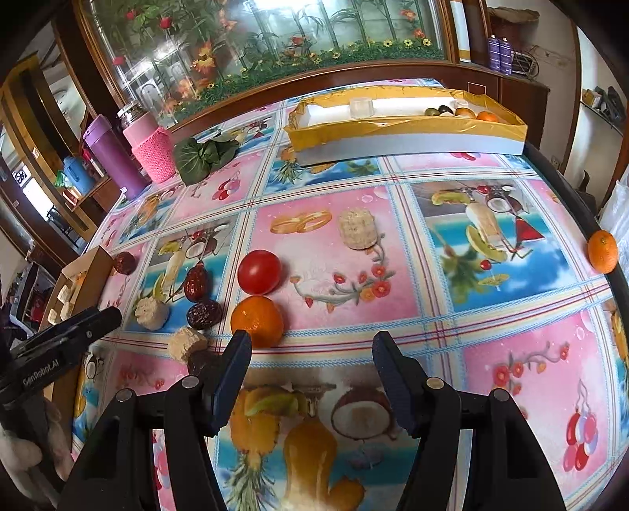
| nearest to cam (the spot at (280, 177)|the spot at (114, 238)) | The spot at (280, 177). |
| 3D distance between the spot at (186, 168) and the spot at (280, 177) | 18.2 cm. |
| estimated depth of the spot at (474, 232) | 15.2 cm. |
| depth at the spot at (497, 393) | 6.0 cm. |
| the spot at (278, 463) depth (from camera) | 10.1 cm. |
